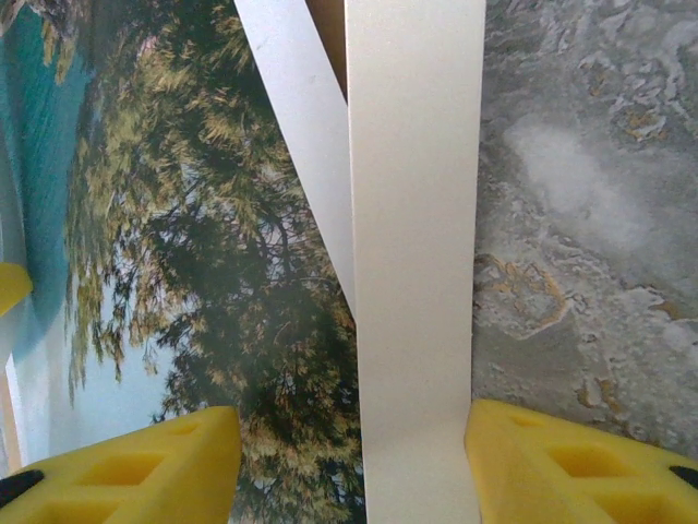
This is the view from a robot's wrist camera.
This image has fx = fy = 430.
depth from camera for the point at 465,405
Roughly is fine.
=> about 10 cm
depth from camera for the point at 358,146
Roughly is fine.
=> about 9 cm
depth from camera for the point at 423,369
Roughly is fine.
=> about 10 cm
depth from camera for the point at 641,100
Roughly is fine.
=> about 8 cm
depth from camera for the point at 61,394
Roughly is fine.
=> about 21 cm
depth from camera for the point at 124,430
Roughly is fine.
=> about 18 cm
